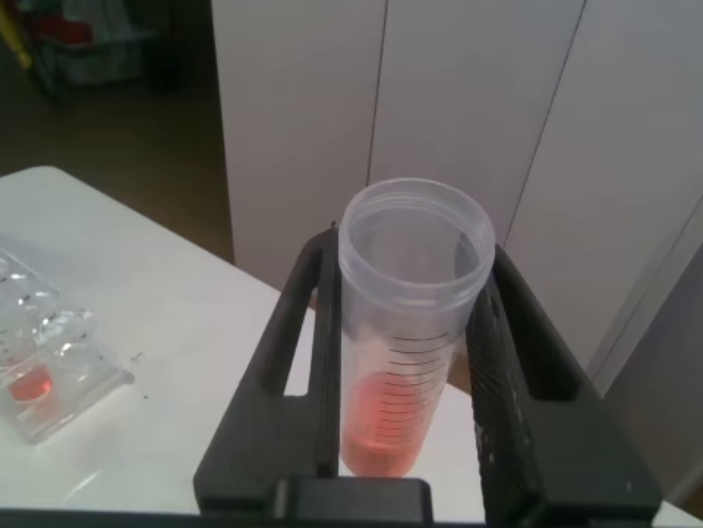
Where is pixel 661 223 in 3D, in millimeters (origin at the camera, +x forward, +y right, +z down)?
(687, 457, -59)

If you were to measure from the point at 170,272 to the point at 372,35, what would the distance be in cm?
79.1

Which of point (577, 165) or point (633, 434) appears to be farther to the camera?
point (633, 434)

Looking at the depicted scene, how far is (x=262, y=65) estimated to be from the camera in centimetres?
117.5

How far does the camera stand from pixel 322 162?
129.3cm

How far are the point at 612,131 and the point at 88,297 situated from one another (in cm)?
80.0

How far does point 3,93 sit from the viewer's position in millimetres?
2849

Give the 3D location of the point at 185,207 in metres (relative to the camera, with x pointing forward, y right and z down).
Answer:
(2.054, -0.711, -0.241)

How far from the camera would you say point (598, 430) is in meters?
0.072

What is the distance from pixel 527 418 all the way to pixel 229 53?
127.8 cm

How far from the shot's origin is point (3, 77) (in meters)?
2.999

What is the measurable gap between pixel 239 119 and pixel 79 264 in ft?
2.780

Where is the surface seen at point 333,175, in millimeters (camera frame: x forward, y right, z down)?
(1311, -49, -243)

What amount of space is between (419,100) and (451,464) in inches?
35.57

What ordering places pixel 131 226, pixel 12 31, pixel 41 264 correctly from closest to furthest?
pixel 41 264, pixel 131 226, pixel 12 31

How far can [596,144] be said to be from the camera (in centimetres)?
81.6

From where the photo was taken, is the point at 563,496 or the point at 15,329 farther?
the point at 15,329

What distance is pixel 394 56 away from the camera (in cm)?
107.2

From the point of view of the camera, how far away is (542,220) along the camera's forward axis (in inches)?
38.71

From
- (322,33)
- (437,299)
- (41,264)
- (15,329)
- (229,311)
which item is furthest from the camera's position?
(322,33)

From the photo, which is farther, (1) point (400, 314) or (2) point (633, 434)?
(2) point (633, 434)

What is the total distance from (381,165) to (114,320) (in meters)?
0.904

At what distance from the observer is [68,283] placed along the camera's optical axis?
503 millimetres
